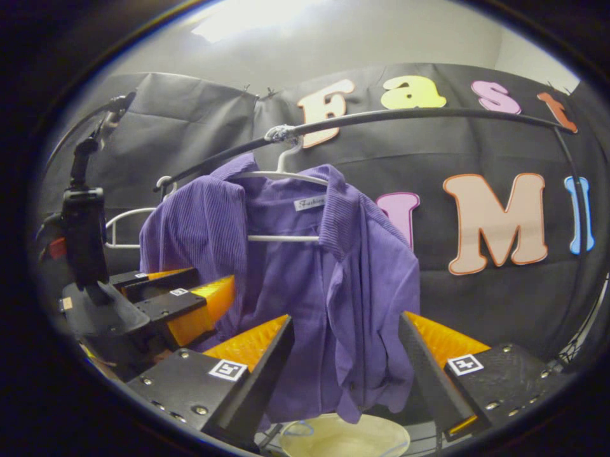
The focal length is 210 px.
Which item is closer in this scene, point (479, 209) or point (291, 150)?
point (291, 150)

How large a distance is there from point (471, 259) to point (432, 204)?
196mm

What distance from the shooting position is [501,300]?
31.8 cm

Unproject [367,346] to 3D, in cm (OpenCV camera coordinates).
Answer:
(7.9, 18.9, 23.0)

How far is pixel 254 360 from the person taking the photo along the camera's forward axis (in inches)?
3.13

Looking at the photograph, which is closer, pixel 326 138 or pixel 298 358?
pixel 298 358

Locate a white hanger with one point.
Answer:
(280,174)

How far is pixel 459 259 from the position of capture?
1.309ft

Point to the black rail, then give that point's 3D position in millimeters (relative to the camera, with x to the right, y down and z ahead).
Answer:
[418, 114], at (141, -178, 200)

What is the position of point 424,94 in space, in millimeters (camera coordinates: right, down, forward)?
(394, -563, 483)

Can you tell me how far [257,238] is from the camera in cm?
24.8

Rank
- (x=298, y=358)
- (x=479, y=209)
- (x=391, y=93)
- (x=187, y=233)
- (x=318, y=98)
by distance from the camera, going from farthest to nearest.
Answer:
(x=318, y=98), (x=391, y=93), (x=479, y=209), (x=298, y=358), (x=187, y=233)

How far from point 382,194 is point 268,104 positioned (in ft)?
2.597

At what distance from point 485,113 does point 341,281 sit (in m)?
0.328

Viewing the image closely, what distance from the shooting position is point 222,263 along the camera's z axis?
224 mm

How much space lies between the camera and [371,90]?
59.7 centimetres

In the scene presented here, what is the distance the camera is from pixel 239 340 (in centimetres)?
10.0

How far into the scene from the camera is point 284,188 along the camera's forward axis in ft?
0.938

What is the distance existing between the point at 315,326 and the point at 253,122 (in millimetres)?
1001
